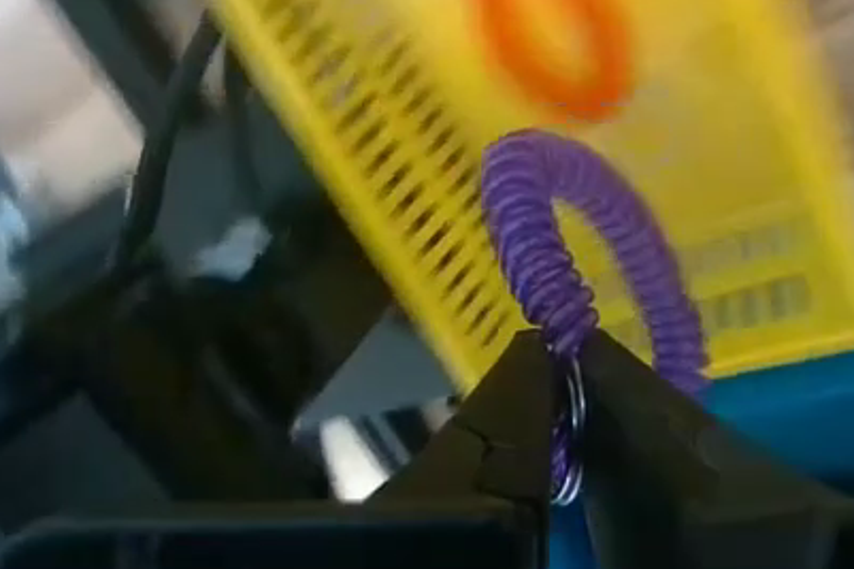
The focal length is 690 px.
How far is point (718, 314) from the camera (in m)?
0.185
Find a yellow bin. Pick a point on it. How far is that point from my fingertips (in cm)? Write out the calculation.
Where the fingertips would meet: at (567, 361), depth ≈ 11.0 cm
Yellow bin: at (371, 171), depth ≈ 19.5 cm
Forward = object depth − fingertip depth = 19.5 − 11.0 = 8.5 cm
Right of the fingertips ≈ -4.7 cm
Down from the fingertips ≈ -3.9 cm
Straight-line distance = √(forward² + right² + down²) = √(8.5² + (-4.7)² + (-3.9)²) = 10.5 cm
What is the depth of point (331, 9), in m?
0.194
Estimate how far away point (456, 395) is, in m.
0.268
